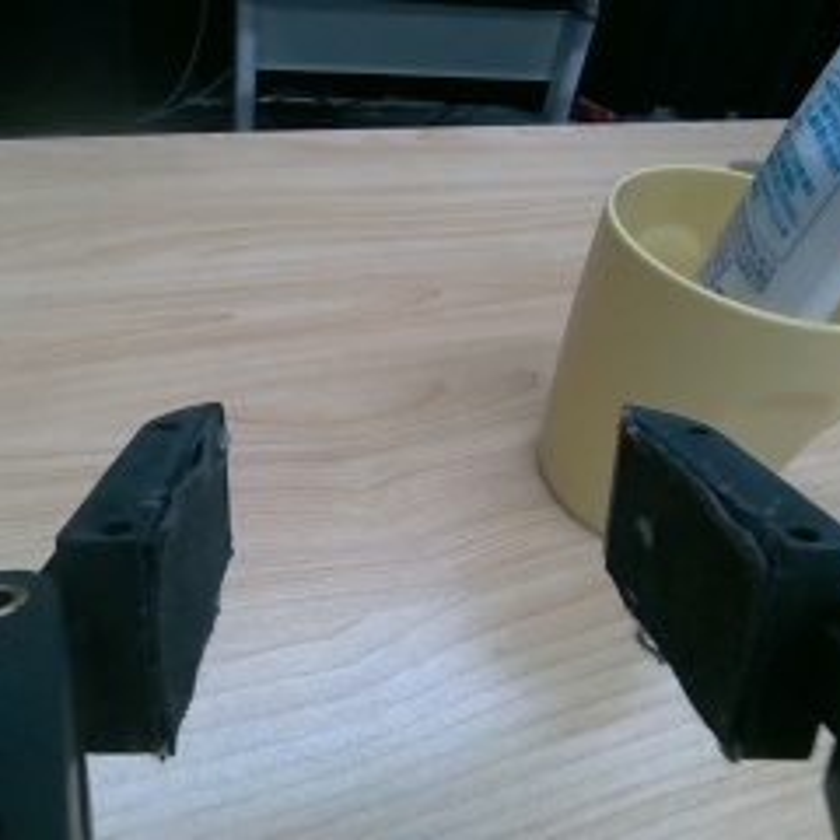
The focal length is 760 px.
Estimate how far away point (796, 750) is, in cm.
7.4
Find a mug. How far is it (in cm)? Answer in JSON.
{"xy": [726, 369], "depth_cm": 19.5}
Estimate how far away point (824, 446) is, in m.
0.305
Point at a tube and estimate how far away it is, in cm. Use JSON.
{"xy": [831, 166], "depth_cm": 16.7}
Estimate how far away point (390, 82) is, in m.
2.011
